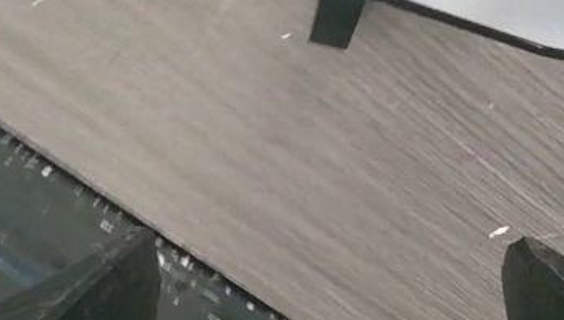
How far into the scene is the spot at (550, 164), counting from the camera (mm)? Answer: ~248mm
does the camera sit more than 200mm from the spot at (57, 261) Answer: yes
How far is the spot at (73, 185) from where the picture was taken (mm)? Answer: ~303mm
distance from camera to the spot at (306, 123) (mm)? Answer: ~263mm
